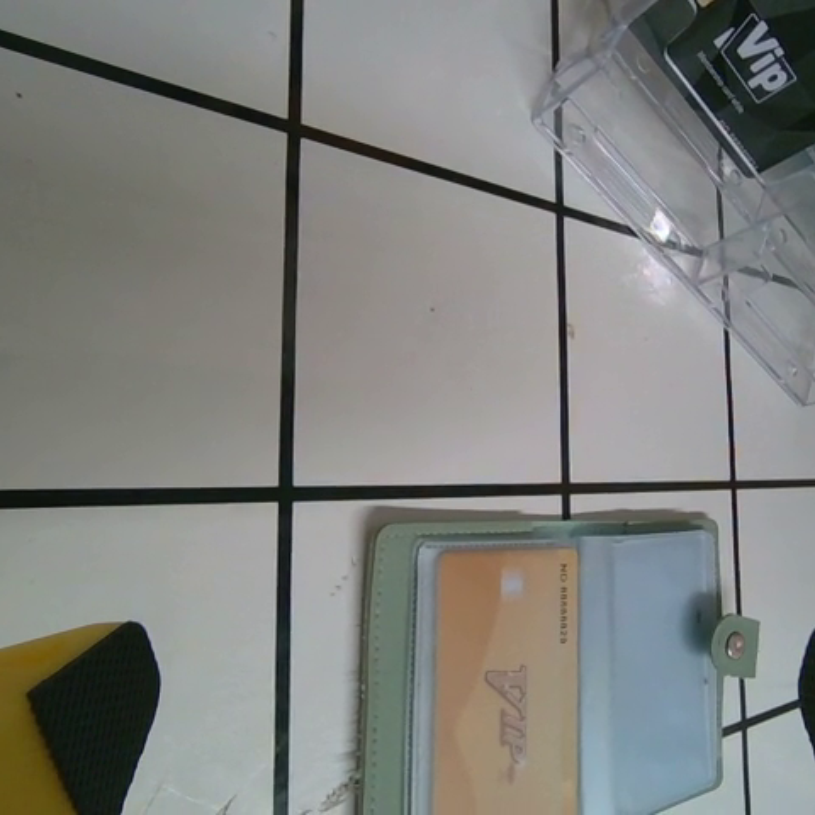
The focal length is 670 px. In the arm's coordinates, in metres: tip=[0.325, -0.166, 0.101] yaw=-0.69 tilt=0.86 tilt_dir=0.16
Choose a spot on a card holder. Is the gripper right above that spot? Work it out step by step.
Card holder: pixel (651, 656)
Where the gripper would land: (252, 590)
Error right in the picture: about 0.139 m
Error up in the picture: about -0.030 m
Picture right, in the arm's axes = (cos(yaw), sin(yaw)) = (cos(-0.69), sin(-0.69)) = (0.771, -0.637)
Picture up, in the arm's axes = (-sin(yaw), cos(yaw)) = (0.637, 0.771)
Move = error right * picture right + error up * picture up = 0.139 * (0.771, -0.637) + (-0.030) * (0.637, 0.771) = (0.088, -0.112) m
Goal = tip + move = (0.325, -0.166) + (0.088, -0.112) = (0.413, -0.278) m
Length of the move = sqrt(0.088^2 + (-0.112)^2) = 0.142 m
Lined up (within 0.02 m)? 0.142 >= 0.02, so no
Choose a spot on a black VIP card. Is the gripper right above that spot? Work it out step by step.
Black VIP card: pixel (761, 84)
Where the gripper would land: (252, 590)
Error right in the picture: about 0.156 m
Error up in the picture: about 0.172 m
Picture right, in the arm's axes = (cos(yaw), sin(yaw)) = (cos(-0.69), sin(-0.69)) = (0.771, -0.637)
Picture up, in the arm's axes = (-sin(yaw), cos(yaw)) = (0.637, 0.771)
Move = error right * picture right + error up * picture up = 0.156 * (0.771, -0.637) + 0.172 * (0.637, 0.771) = (0.230, 0.033) m
Goal = tip + move = (0.325, -0.166) + (0.230, 0.033) = (0.555, -0.133) m
Length of the move = sqrt(0.230^2 + 0.033^2) = 0.232 m
Lined up (within 0.02 m)? 0.232 >= 0.02, so no
